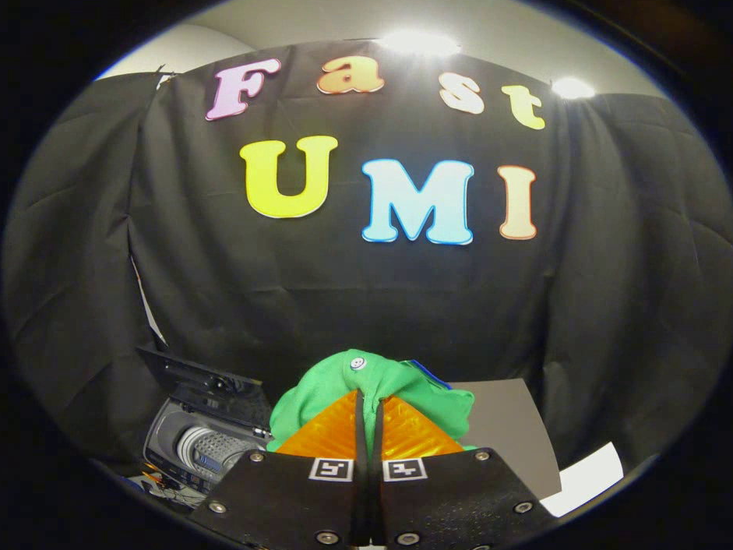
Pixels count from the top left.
Need depth of the small toy washing machine @ (205,442) from the camera.
[1] 0.668 m
[2] 0.436 m
[3] 1.023 m
[4] 1.567 m
2
Which one's nearer, the point at (287,202) or the green garment @ (338,383)?
[1] the point at (287,202)
[2] the green garment @ (338,383)
2
If you measured straight from the point at (548,241) to the green garment @ (338,383) with a ruler, what would you get?
[1] 0.471 m
[2] 0.990 m
2
what is distance of the point at (548,241) to the camera
[1] 0.321 m
[2] 0.205 m
[3] 0.791 m
[4] 0.504 m
3
